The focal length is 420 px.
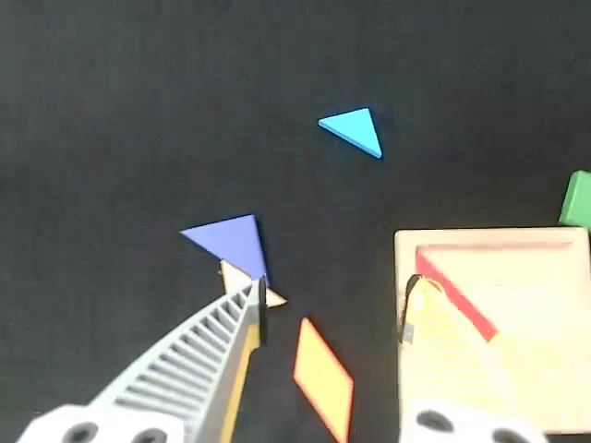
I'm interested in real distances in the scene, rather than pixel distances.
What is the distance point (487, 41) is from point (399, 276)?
0.559 ft

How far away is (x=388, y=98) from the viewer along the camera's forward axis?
0.283 m

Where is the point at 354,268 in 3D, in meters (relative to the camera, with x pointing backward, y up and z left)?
(-0.269, -0.033, -0.044)

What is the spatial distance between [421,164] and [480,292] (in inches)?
3.49

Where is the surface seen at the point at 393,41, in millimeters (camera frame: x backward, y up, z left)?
(-289, 119, -74)

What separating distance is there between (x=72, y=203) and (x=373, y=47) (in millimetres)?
228

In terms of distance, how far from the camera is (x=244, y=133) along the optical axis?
283mm

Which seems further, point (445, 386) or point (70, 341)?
point (70, 341)

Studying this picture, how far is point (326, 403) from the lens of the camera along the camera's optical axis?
249mm

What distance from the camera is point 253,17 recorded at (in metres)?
0.294

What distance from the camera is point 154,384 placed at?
84 mm

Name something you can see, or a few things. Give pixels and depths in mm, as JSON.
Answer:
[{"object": "dark-blue triangle", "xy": [232, 242], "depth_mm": 265}, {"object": "sky-blue triangle", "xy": [353, 132], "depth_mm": 281}, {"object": "orange parallelogram", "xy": [323, 377], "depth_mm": 254}]

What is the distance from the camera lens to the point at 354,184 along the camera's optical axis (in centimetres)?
27.6

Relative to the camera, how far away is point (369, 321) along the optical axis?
0.265 m

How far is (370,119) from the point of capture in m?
0.282

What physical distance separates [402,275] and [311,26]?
180 mm

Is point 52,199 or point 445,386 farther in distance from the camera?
point 52,199
